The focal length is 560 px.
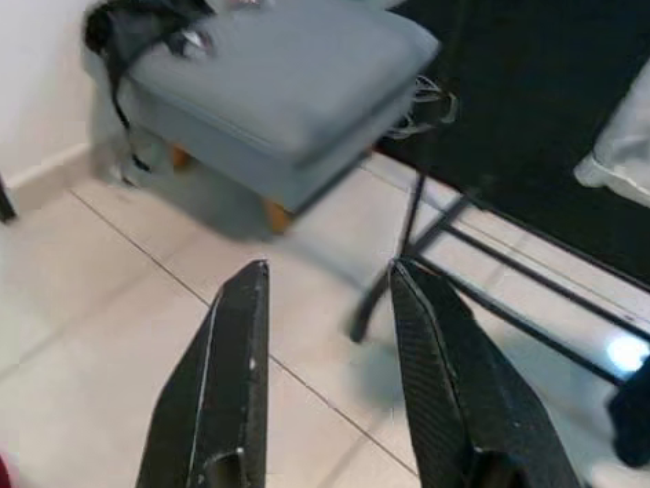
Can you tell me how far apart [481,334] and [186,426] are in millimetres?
45

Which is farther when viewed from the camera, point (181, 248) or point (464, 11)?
point (181, 248)

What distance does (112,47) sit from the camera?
1.044 metres

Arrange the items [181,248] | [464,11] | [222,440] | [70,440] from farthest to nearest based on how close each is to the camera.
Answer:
[181,248] > [70,440] > [464,11] > [222,440]

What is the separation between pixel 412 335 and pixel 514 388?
1.7 cm

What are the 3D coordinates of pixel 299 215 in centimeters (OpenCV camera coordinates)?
(-5.9, -6.6, 127.1)

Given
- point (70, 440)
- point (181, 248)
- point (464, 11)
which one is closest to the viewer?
point (464, 11)

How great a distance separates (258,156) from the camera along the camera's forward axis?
39.02 inches

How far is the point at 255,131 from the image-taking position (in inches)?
37.00

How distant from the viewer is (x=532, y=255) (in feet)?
4.007

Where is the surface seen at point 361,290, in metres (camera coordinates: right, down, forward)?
(0.071, 0.091, 1.139)

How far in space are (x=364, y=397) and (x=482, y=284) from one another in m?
0.351

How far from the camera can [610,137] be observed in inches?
20.14

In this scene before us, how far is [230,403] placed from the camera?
0.240 feet

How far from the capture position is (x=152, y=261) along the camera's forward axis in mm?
1167

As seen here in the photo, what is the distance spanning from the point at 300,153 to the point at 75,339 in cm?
54.8

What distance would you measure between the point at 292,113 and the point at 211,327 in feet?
2.902

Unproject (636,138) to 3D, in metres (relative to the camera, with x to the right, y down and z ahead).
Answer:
(0.278, -0.095, 0.512)

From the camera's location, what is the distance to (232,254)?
1189 millimetres

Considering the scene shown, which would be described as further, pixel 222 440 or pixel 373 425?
pixel 373 425

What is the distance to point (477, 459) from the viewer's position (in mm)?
70

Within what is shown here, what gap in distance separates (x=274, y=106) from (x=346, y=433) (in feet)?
1.842

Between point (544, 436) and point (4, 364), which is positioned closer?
point (544, 436)
